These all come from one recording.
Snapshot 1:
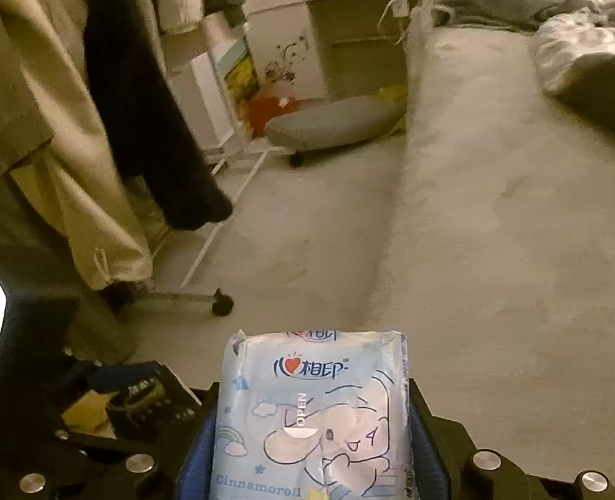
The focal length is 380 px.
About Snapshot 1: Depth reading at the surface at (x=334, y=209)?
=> approx. 1042 millimeters
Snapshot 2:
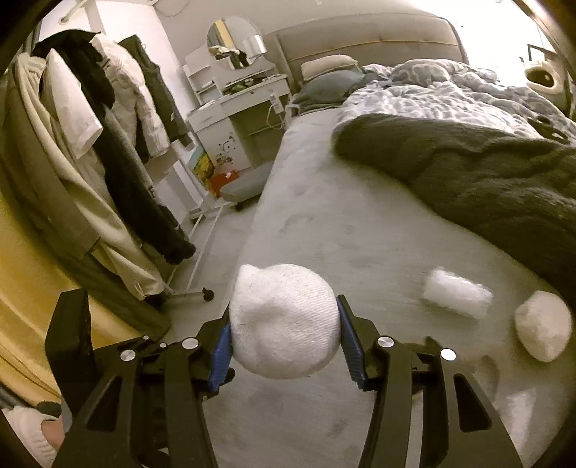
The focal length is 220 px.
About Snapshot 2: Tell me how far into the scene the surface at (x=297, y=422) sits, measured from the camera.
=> approx. 138 millimeters
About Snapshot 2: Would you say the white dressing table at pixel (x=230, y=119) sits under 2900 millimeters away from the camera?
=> yes
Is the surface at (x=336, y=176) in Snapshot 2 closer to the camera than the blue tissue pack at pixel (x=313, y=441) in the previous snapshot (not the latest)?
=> no
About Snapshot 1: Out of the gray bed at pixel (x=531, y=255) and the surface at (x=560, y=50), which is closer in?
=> the gray bed at pixel (x=531, y=255)
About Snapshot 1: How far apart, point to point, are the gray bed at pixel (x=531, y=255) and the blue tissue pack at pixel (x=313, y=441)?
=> approx. 198 millimeters
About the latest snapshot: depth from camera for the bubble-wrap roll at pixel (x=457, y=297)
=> approx. 140 millimeters
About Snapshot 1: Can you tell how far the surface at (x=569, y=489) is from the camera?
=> approx. 56 millimeters
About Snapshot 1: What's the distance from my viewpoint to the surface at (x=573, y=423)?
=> approx. 130 millimeters
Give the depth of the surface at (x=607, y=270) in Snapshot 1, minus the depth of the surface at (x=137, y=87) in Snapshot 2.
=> -381 millimeters
